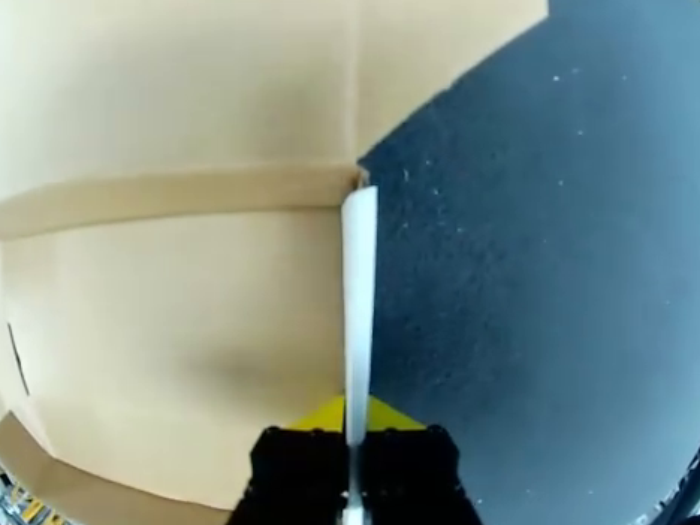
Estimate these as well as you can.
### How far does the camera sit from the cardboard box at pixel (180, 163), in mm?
~87 millimeters

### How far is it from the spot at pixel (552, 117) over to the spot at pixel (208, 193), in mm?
~126 millimeters

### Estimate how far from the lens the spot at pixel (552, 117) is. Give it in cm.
~9.3 centimeters

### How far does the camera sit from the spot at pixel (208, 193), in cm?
~8.9 centimeters

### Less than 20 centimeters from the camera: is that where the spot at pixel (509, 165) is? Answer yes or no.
yes

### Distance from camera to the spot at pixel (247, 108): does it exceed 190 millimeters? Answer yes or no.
no

